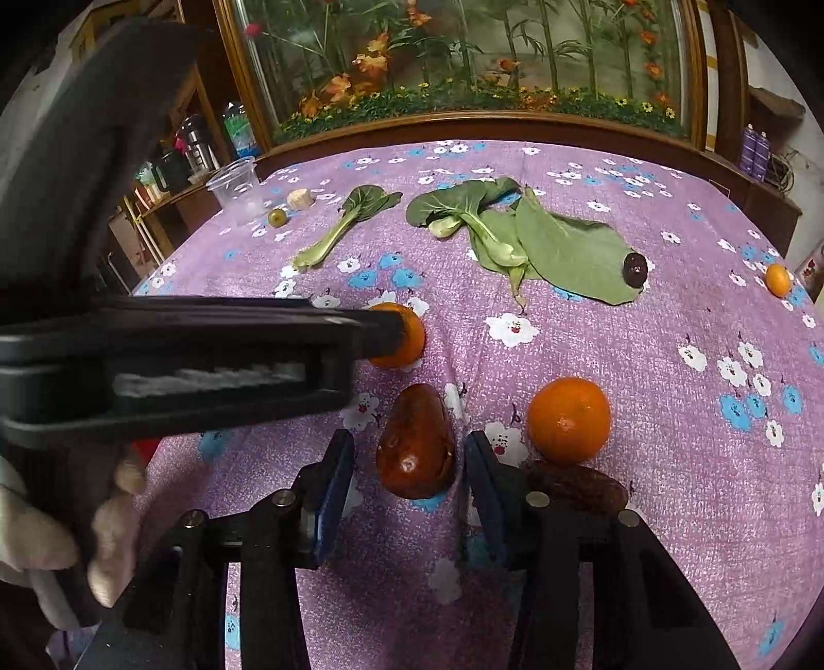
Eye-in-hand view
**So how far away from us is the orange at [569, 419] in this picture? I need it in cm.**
10.0 cm

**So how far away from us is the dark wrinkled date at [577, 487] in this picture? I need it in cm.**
8.7 cm

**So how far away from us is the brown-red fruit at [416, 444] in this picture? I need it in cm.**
10.4 cm

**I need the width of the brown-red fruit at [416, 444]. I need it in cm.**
2.7 cm

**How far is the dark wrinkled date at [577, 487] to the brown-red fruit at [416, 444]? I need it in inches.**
2.3 in

